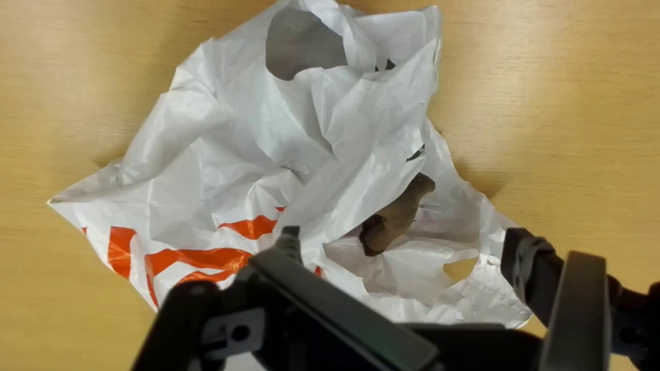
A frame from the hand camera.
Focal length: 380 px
Comparing how far the point at x=65, y=284 and the point at x=457, y=134 are from the camera, the farther is the point at x=65, y=284.
The actual distance between the point at x=521, y=65 and the point at x=457, y=134 is close to 87 mm.
The 3D distance between the point at x=67, y=269 and the point at x=609, y=66 comes to 689 mm.
Between the point at x=265, y=279 and the point at x=521, y=65, the one lying at greater depth is the point at x=521, y=65.
The real-world distance between the point at x=561, y=223 and the point at x=265, y=279 is approximately 461 mm.
